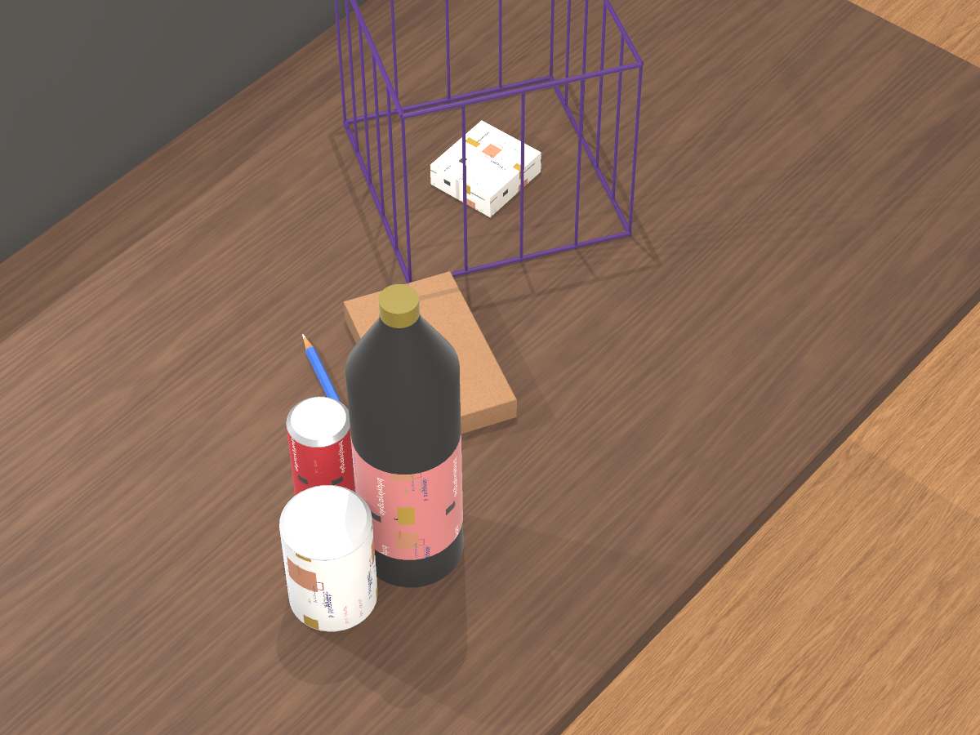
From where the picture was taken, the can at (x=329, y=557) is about 5.4 feet away.
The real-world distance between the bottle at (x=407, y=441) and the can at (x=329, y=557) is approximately 0.4 feet.
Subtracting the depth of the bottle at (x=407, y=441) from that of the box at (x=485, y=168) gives 1.4 feet.
